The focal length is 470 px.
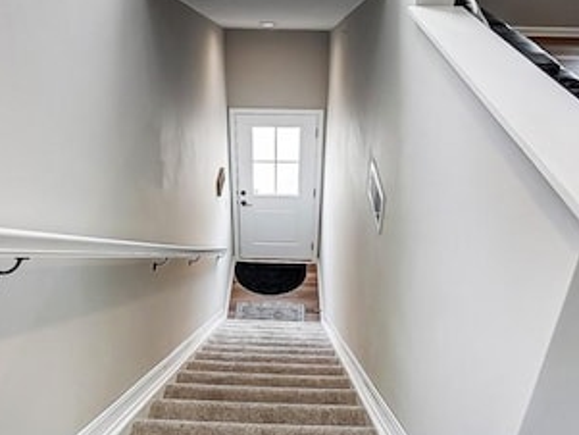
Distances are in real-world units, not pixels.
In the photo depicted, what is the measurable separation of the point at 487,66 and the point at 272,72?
4.09 m

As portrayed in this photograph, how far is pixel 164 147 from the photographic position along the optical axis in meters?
2.87

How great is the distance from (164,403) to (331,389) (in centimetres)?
92

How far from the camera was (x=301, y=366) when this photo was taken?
343 centimetres

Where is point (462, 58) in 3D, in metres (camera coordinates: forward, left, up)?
(1.15, -0.43, 0.40)

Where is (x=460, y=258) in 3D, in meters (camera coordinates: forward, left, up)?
(1.28, -0.44, -0.09)

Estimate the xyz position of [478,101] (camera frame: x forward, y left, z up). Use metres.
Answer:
(1.09, -0.44, 0.28)

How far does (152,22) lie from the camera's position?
8.04 ft

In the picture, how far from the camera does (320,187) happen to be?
5618 mm

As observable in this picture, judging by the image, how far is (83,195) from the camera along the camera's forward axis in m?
1.67

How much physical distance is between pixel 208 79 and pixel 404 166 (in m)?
2.67

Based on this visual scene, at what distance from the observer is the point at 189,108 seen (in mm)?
3474

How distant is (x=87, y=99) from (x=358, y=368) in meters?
2.16

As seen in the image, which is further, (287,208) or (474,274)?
(287,208)

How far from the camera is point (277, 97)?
504 centimetres

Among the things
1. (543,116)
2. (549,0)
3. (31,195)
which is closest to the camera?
(543,116)

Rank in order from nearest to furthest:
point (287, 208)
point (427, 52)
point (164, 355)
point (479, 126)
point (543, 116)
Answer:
point (543, 116)
point (479, 126)
point (427, 52)
point (164, 355)
point (287, 208)

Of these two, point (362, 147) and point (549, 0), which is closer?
point (362, 147)

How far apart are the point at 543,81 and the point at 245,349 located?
341 cm

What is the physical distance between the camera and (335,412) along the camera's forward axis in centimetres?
240

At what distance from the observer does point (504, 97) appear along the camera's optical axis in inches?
37.5

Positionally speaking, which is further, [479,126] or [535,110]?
[479,126]

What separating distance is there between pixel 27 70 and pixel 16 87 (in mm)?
82
